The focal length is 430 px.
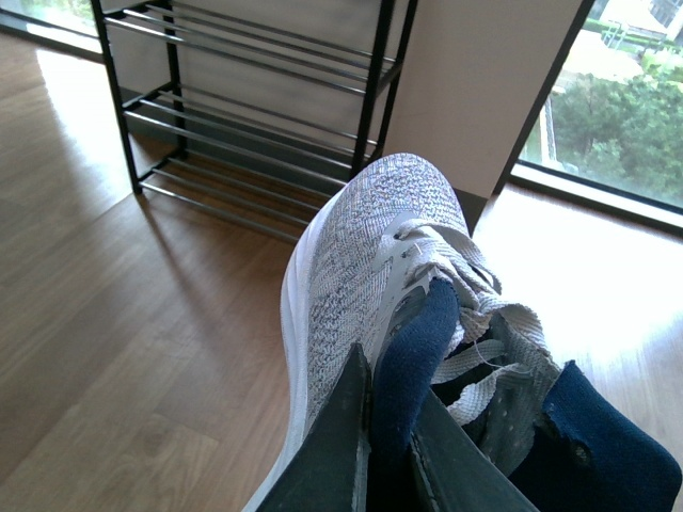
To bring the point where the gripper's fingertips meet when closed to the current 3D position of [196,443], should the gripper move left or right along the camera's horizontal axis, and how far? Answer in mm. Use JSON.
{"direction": "left", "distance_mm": 215}

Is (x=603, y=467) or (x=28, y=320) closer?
(x=603, y=467)

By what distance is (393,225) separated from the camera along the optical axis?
0.485 feet

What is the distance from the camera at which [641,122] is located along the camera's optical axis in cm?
114.6

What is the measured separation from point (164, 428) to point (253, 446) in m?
0.133

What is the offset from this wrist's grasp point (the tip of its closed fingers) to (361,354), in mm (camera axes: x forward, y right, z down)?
(-12, -4, -3)

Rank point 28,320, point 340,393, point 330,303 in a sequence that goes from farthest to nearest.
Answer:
point 28,320, point 330,303, point 340,393

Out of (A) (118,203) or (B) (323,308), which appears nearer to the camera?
(B) (323,308)

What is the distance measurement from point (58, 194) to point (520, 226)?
1098mm

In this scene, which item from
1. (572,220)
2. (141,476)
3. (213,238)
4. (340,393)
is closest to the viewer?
(340,393)

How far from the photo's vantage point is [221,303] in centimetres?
78.7

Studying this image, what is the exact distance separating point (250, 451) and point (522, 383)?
576 millimetres

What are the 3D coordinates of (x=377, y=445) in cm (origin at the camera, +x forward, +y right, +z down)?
(7.0, 0.6, 3.1)

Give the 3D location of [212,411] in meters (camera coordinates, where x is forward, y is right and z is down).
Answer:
(0.638, -0.194, 0.227)

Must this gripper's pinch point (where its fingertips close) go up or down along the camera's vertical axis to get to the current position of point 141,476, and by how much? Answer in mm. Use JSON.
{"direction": "down", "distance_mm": 269}

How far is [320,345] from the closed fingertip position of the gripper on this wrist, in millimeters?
34

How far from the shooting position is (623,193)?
1246 millimetres

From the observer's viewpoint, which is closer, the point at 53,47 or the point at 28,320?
the point at 28,320

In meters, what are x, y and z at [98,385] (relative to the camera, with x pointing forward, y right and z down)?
(0.644, -0.372, 0.191)

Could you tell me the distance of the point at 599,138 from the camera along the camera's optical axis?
1.206 m

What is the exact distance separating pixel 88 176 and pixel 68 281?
1.100 feet

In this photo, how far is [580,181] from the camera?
1.251 metres

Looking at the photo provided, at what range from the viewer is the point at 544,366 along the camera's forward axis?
0.109 meters

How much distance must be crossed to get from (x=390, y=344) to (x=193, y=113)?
100.6 cm

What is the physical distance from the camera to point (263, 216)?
96.9cm

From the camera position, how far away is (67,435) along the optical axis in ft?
1.944

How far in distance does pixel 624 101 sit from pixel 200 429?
1.285 m
